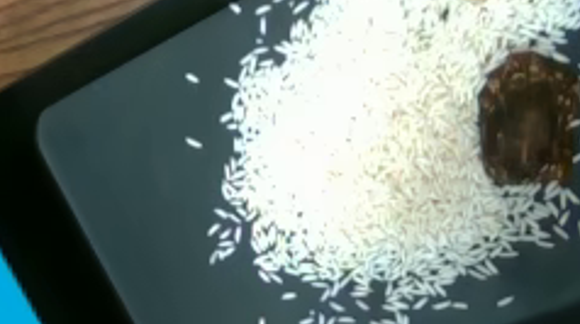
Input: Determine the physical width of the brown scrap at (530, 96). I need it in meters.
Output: ~0.030 m
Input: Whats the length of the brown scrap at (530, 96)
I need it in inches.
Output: ~1.7 in
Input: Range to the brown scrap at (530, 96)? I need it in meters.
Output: ~0.256 m
